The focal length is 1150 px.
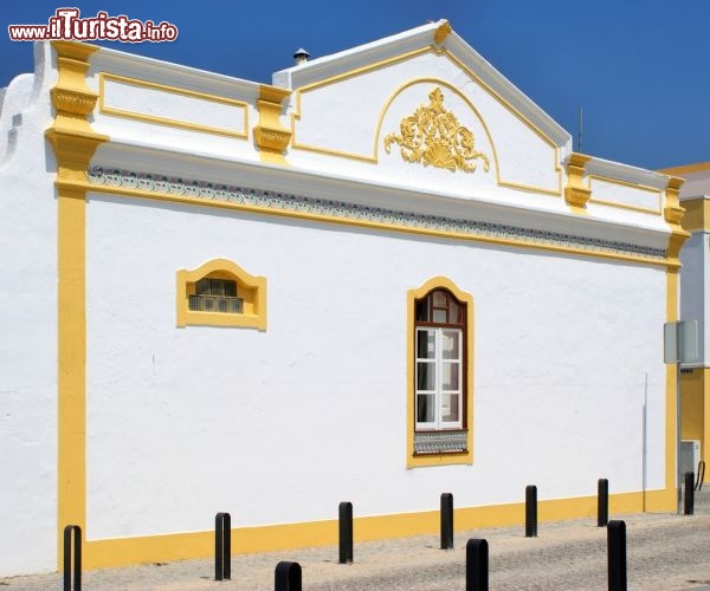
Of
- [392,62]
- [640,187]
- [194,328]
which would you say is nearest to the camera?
[194,328]

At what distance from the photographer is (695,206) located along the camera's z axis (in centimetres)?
2353

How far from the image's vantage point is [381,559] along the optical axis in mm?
12391

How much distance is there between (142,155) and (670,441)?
1061cm

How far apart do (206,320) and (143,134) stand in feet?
6.94

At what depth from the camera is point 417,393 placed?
14977mm

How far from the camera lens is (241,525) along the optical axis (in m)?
12.8

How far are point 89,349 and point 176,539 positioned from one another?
2241mm

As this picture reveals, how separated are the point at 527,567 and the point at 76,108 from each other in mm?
6581

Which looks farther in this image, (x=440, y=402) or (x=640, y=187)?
(x=640, y=187)

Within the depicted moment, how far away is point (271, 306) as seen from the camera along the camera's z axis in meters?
13.2

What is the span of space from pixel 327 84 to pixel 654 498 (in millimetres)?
8825

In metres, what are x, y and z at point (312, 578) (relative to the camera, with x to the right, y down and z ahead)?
(-0.40, 2.71, 11.01)

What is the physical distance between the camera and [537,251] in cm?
1658

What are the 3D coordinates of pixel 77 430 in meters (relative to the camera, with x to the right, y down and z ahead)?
(-2.74, 1.34, 11.40)

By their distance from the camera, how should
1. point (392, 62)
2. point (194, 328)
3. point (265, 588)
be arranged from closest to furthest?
point (265, 588)
point (194, 328)
point (392, 62)

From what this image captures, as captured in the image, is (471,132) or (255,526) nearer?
(255,526)

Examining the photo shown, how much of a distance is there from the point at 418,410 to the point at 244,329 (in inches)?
123

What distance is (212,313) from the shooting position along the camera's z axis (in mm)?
12648

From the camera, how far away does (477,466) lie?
50.8ft

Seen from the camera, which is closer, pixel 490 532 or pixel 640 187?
pixel 490 532

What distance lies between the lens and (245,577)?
11.0 metres

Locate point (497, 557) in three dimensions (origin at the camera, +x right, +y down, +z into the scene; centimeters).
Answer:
(156, 287, 1264)
